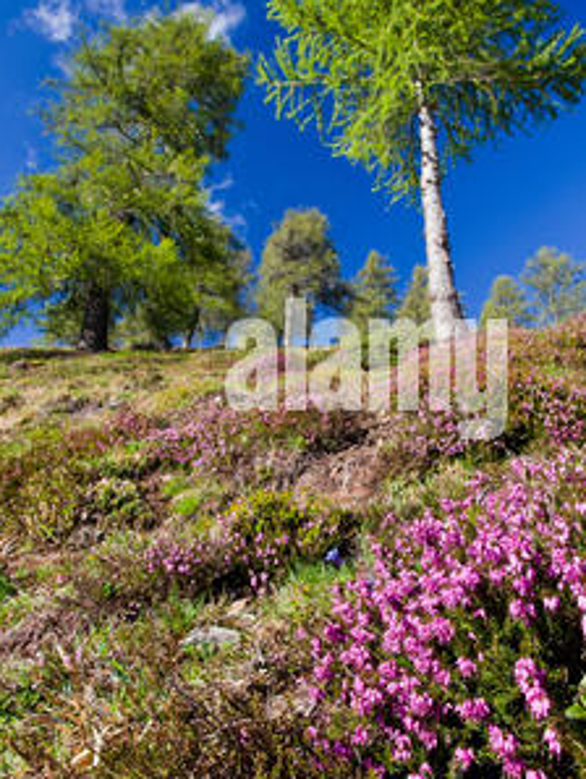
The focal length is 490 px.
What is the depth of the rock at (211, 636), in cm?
299.6
